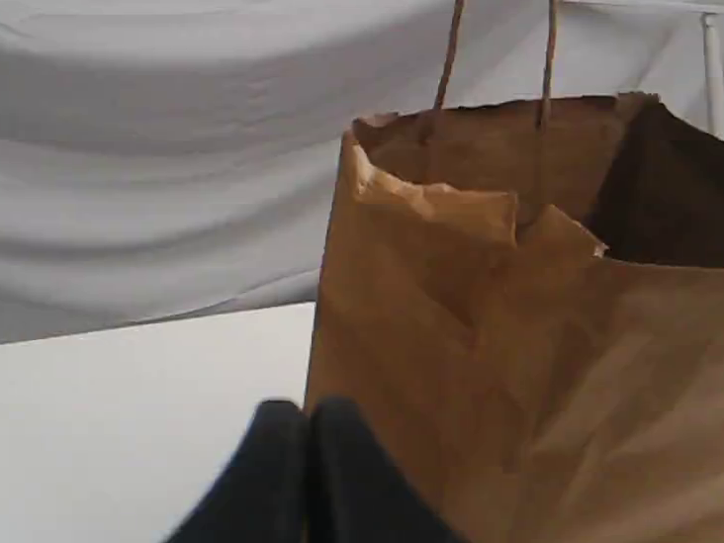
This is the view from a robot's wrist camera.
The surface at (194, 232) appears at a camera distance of 51.7in.
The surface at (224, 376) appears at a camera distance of 27.2in.
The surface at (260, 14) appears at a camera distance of 46.3in.
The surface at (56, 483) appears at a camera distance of 22.0in.
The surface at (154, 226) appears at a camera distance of 50.6in.
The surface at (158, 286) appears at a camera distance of 52.5in.
